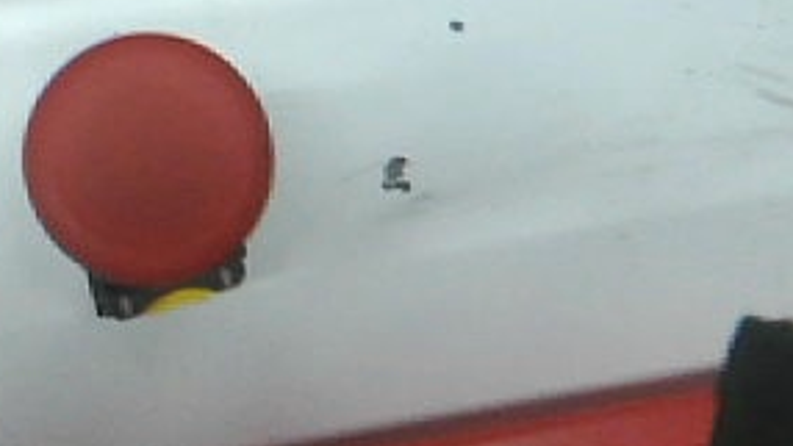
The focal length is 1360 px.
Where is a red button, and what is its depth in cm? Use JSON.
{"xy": [148, 162], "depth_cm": 20.9}
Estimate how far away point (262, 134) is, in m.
0.211
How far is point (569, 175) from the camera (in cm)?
28.6
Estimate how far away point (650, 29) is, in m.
0.297
